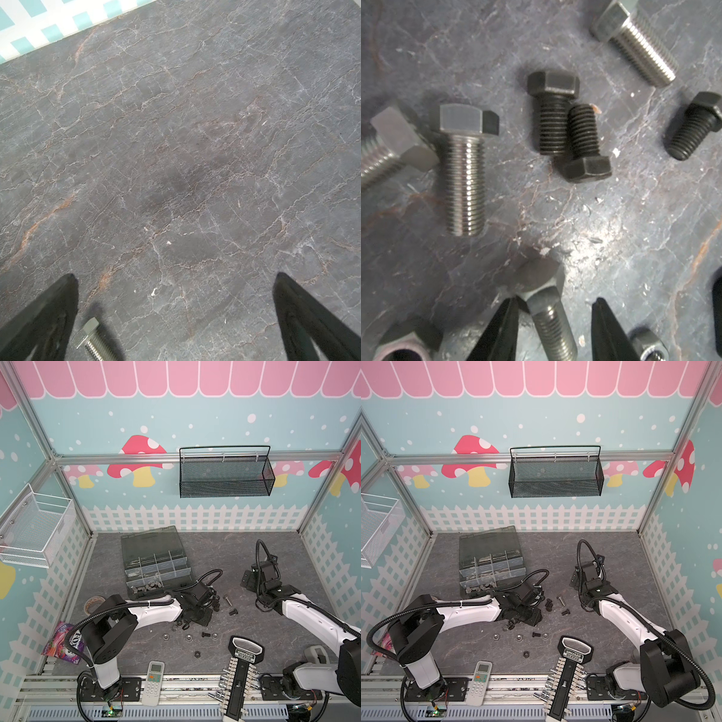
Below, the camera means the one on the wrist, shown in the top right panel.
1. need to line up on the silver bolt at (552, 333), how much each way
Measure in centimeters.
The in-plane displacement between the gripper axis and the silver bolt at (552, 333) amounts to 0.1 cm to the right and 1.3 cm down.
